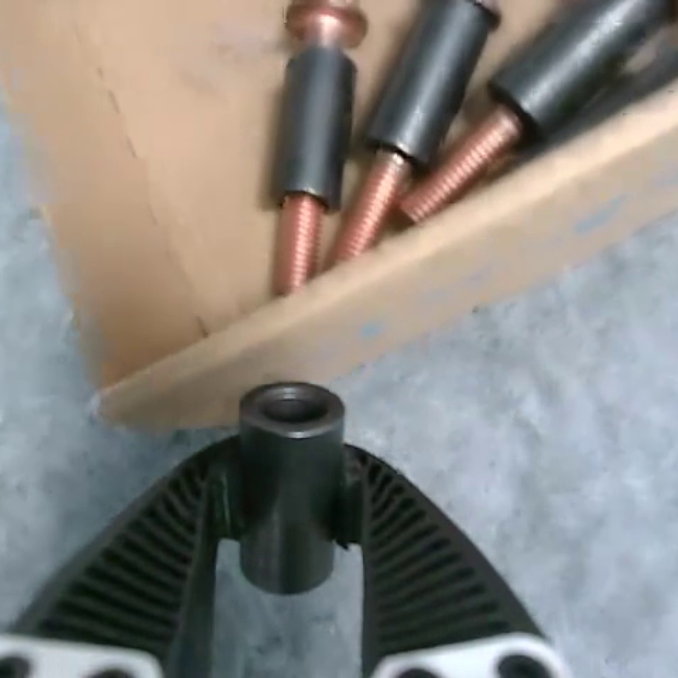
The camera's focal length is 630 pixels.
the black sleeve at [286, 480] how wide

20 mm.

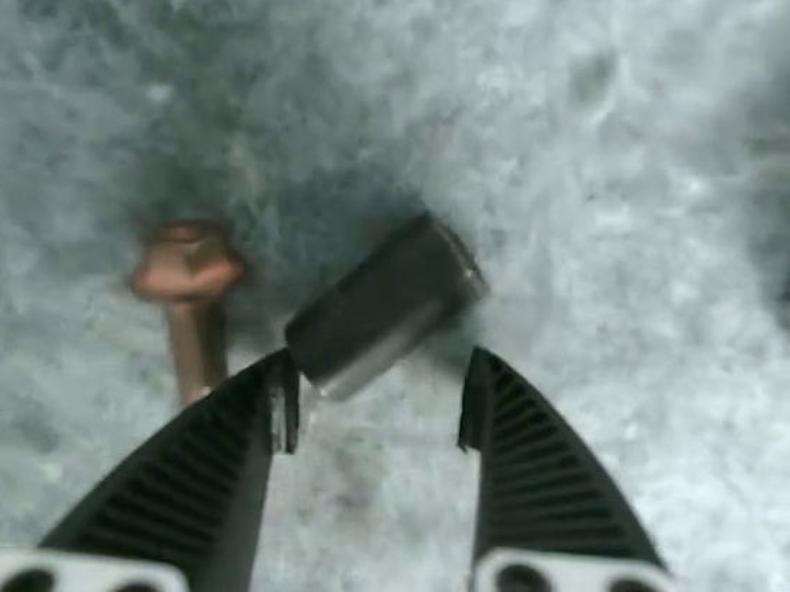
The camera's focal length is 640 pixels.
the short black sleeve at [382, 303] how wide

18 mm.

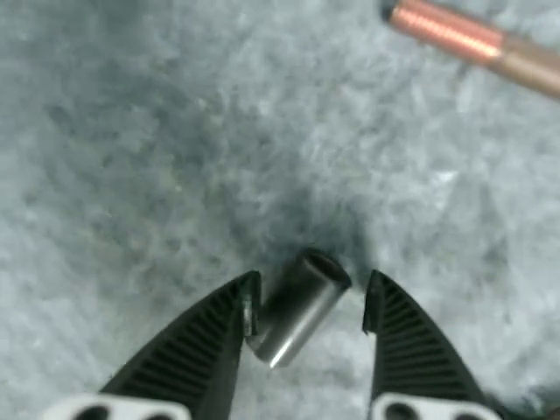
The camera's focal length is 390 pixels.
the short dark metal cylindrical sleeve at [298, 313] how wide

16 mm.

